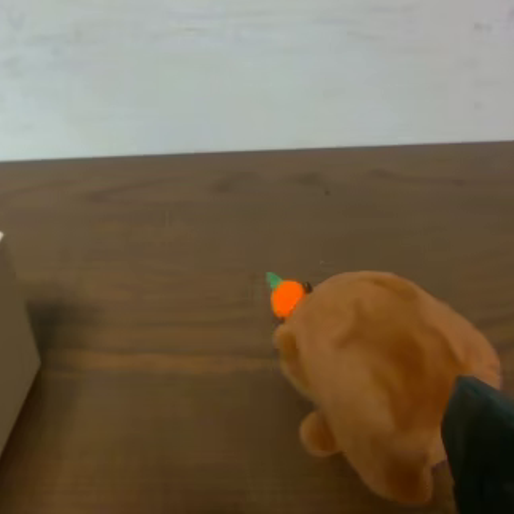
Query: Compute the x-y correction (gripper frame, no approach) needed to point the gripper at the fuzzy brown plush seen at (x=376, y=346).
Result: 8.3 cm right / 7.5 cm down
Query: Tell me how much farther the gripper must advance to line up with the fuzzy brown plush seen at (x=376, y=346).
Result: 11.7 cm
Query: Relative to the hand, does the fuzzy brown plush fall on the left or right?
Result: right
